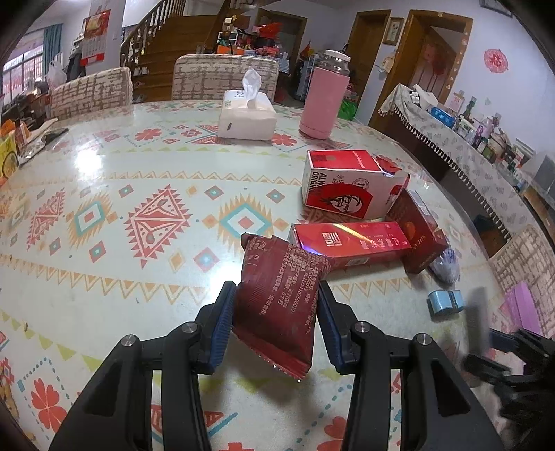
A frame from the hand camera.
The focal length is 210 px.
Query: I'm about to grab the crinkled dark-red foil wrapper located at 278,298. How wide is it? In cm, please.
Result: 4cm
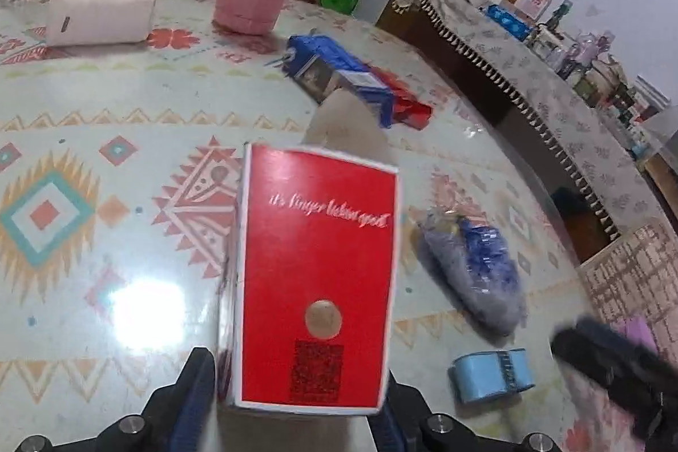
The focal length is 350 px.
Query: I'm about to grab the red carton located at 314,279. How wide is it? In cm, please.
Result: 4cm
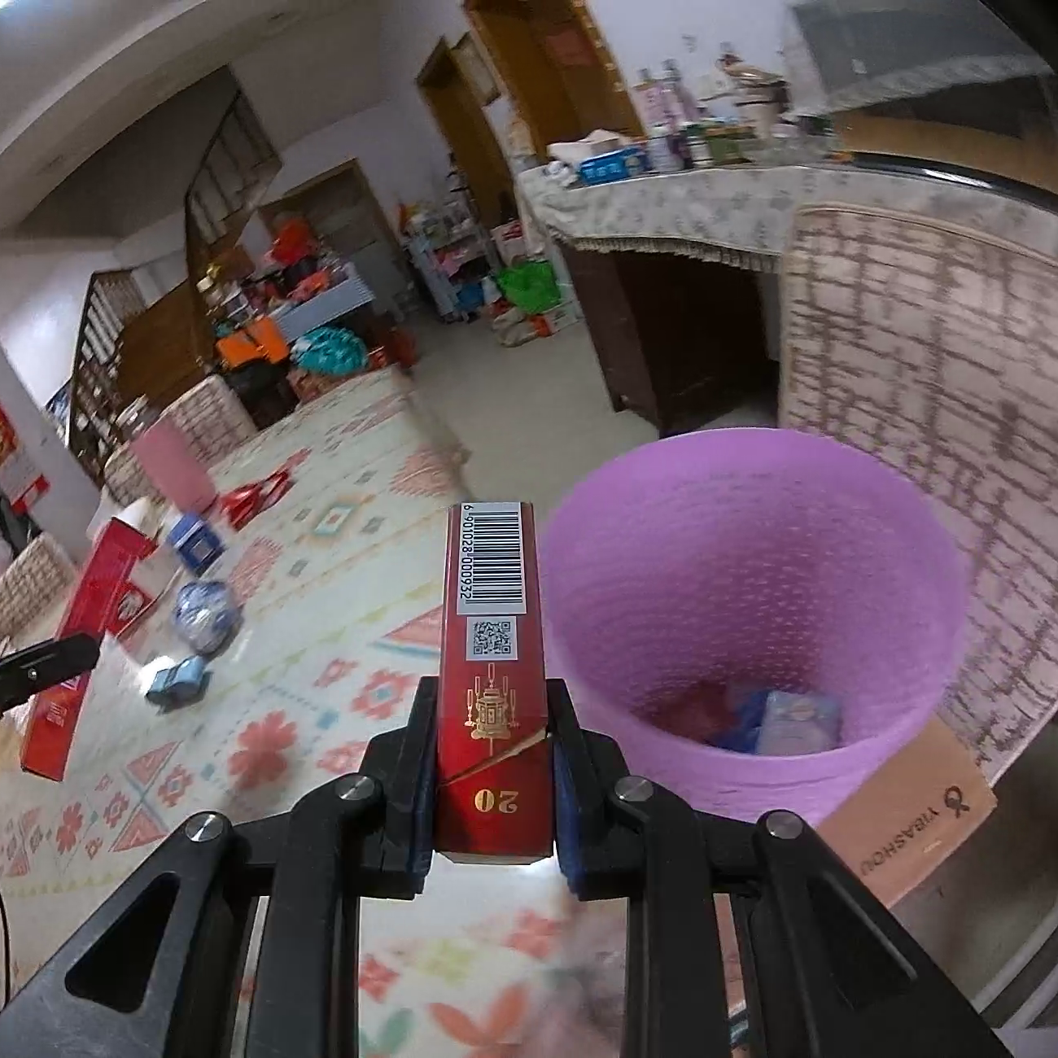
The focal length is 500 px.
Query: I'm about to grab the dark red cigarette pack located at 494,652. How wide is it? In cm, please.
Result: 2cm
